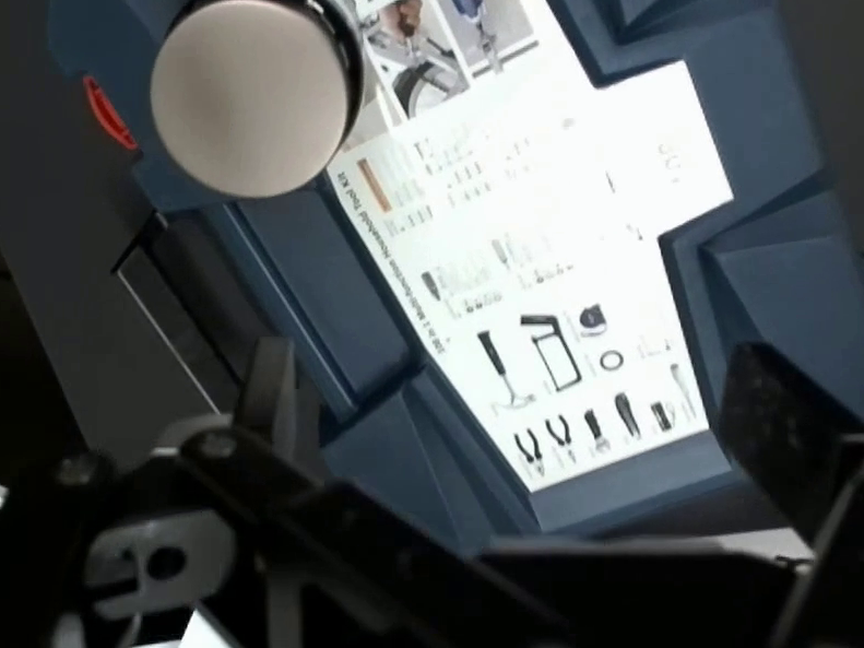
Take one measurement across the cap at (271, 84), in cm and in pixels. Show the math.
Real size ≈ 5.5 cm
Opposite edges: (176, 16), (346, 137)
Size in the image = √((346 - 176)² + (137 - 16)²) = 209 px
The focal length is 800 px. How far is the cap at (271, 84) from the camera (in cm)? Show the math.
Depth = focal length × real size / size in the image = 800 × 5.5 / 209 = 21.1 cm
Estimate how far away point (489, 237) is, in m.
0.359
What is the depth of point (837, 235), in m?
0.349
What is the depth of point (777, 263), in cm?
35.5
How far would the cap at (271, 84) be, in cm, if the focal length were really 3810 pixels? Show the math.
Depth = focal length × real size / size in the image = 3810 × 5.5 / 209 = 100.3 cm
